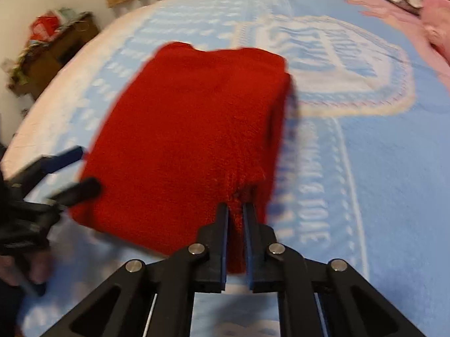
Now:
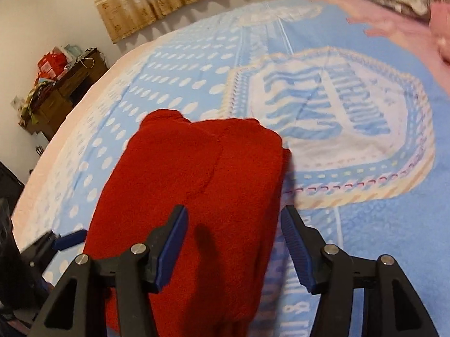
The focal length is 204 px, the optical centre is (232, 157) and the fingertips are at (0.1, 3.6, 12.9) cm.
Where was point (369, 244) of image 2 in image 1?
[366, 143]
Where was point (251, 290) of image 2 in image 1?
[265, 159]
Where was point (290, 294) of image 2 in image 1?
[303, 177]
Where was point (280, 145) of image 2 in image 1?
[285, 70]
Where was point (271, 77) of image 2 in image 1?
[275, 30]
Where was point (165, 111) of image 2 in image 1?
[178, 43]
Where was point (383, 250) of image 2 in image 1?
[379, 149]
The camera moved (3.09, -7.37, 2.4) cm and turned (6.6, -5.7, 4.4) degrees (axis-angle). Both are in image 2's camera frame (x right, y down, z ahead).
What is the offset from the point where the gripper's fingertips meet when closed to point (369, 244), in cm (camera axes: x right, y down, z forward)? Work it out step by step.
In image 1: (366, 143)
Lens distortion: too large to triangulate
Estimated depth ≈ 12.3 cm
Right of the camera ≈ 10.8 cm
Down from the camera ≈ 6.9 cm
Offset = (right, down, depth) - fingertips = (10.8, 6.9, 12.3) - (0.1, 3.6, 12.9) = (10.7, 3.3, -0.6) cm
If I closed now, would that point be between the fingertips? no
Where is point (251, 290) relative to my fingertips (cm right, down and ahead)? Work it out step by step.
In image 1: (265, 159)
Lens distortion: too large to triangulate
Estimated depth ≈ 11.8 cm
Right of the camera ≈ 1.4 cm
Down from the camera ≈ 9.2 cm
Offset = (right, down, depth) - fingertips = (1.4, 9.2, 11.8) - (0.1, 3.6, 12.9) = (1.3, 5.6, -1.1) cm
If I closed now, would that point be between the fingertips? no
